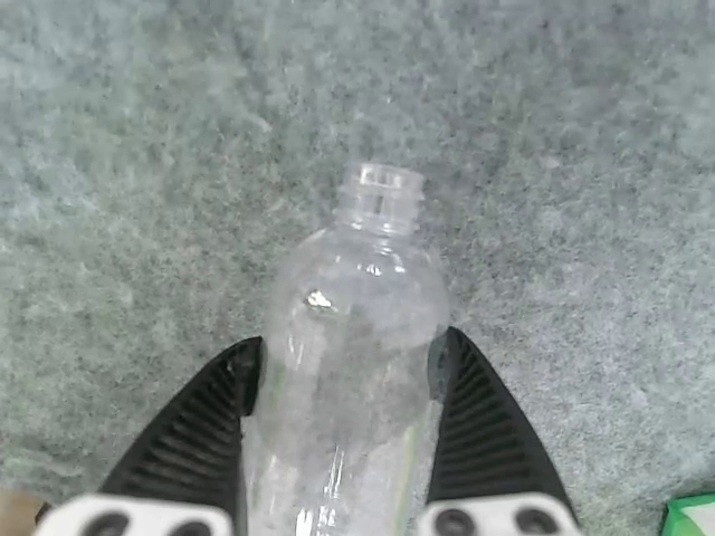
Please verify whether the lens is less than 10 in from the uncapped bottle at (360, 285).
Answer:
yes
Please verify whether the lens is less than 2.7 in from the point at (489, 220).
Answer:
no
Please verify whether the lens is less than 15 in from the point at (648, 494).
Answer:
yes
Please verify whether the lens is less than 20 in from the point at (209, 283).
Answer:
yes
